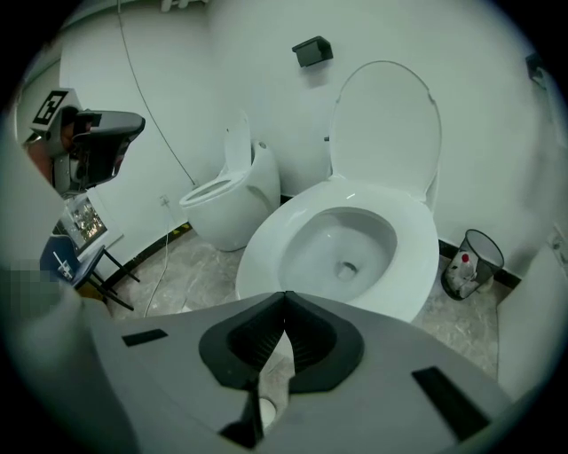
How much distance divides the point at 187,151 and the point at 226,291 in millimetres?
1259

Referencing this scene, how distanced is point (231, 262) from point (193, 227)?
1.007ft

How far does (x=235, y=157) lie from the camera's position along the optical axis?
80.3 centimetres

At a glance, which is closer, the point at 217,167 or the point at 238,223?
the point at 238,223

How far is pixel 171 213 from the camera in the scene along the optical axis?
108.2 centimetres

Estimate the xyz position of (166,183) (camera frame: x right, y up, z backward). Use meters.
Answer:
(-1.073, 0.407, -0.962)

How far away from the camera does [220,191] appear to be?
620mm

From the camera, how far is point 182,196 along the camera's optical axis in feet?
3.635

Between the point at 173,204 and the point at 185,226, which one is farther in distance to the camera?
the point at 185,226

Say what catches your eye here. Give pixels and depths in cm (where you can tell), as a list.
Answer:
- bowl (265, 252)
- toilet seat (387, 120): 26.6 cm
- small dark box (311, 50)

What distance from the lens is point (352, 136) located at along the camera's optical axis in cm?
35.6

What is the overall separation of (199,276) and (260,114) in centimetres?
127.1

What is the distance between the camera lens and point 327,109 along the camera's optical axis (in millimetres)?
580

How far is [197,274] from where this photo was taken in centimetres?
75.5

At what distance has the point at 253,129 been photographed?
1019mm

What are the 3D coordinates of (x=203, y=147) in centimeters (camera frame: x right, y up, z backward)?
(-77.9, 77.9, -107.8)

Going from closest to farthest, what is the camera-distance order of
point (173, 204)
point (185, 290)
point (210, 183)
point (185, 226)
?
point (185, 290)
point (210, 183)
point (173, 204)
point (185, 226)

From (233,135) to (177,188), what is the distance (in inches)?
31.05
